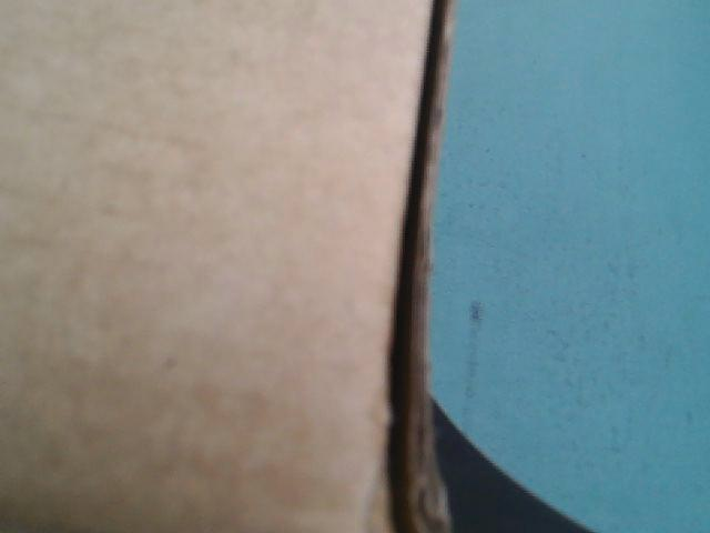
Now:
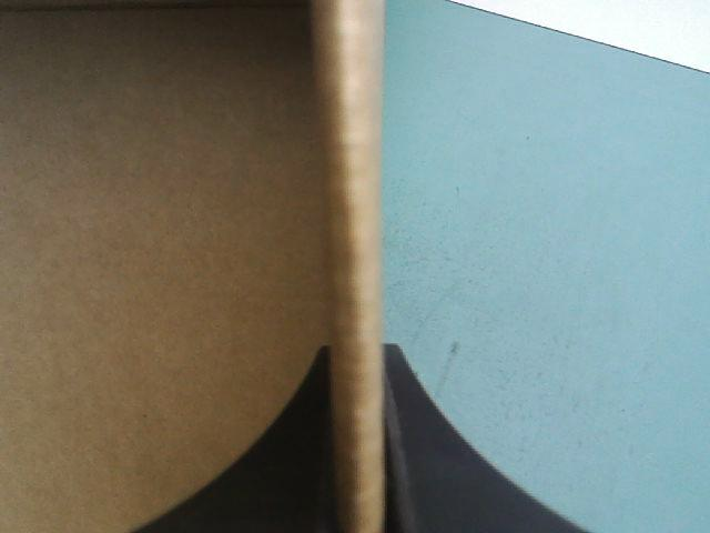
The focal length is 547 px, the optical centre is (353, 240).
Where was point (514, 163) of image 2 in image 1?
[486, 30]
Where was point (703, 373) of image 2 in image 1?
out of view
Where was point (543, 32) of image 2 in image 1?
out of view
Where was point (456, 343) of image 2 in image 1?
[476, 304]
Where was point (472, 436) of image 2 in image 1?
[539, 449]
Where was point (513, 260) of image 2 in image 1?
[522, 164]
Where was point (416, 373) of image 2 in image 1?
[428, 366]
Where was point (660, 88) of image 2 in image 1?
out of view
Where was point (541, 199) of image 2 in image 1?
[537, 74]
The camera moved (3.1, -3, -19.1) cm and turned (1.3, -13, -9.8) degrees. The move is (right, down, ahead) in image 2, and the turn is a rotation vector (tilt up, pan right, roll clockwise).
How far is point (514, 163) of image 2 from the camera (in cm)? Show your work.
In image 1: (486, 30)
Lens distortion: small
Corrected for the turn = (486, 30) rotated by (-1.3, 13, 9.8) degrees = (663, 64)
Parallax in x = 663 - 514 = 149 px
Pixels from centre = 663 - 353 = 310 px
Depth = (focal length * move right - pixels from centre * move ahead) / parallax = (547 * 3.1 - 310 * (-19.1)) / 149 = (1695.7 - (-5921)) / 149 = 7616.7 / 149 = 51.1 cm
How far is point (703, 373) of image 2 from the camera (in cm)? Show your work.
In image 1: out of view, so can't triangulate
Depth ~ 43.4 cm
